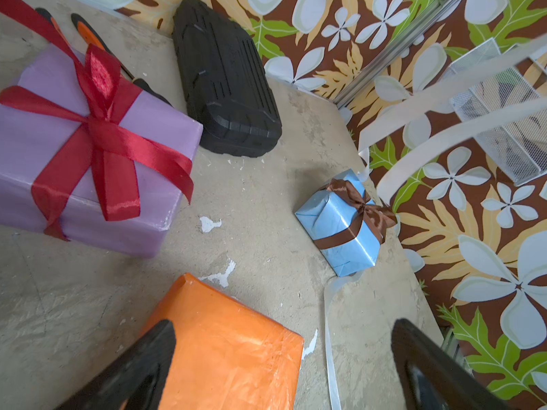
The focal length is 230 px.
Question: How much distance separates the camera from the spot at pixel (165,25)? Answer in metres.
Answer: 0.429 metres

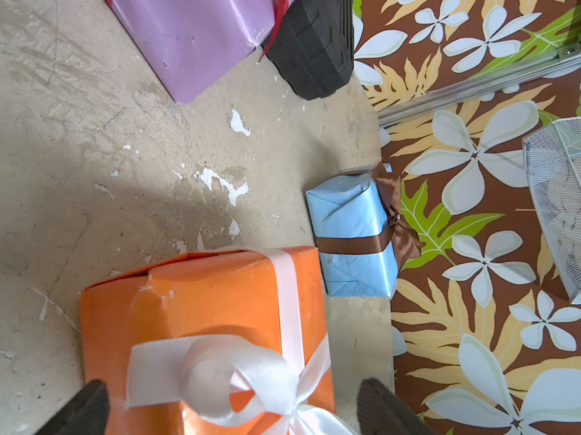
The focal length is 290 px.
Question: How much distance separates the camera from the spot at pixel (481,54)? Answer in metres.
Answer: 0.730 metres

